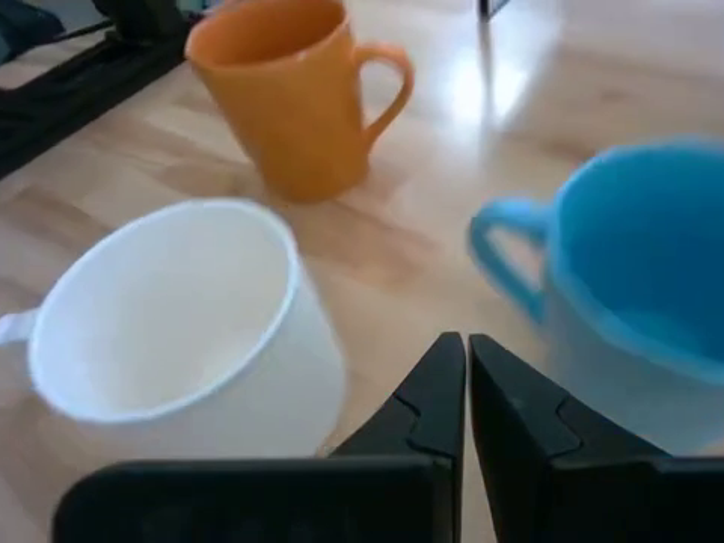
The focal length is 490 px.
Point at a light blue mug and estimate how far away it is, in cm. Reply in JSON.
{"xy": [706, 302], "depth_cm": 19.7}
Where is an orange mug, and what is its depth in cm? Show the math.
Pixel: (306, 119)
Opposite edges: (234, 132), (366, 44)
Span in pixels = √((366 - 234)² + (132 - 44)²) = 159 px
Physical span ≈ 8.5 cm
Distance = focal length · physical span / span in pixels = 490 · 8.5 / 159 = 26.2 cm
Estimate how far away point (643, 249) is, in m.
0.20
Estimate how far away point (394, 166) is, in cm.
32.1
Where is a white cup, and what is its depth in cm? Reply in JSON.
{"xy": [186, 356], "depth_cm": 21.6}
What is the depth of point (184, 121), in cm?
38.3
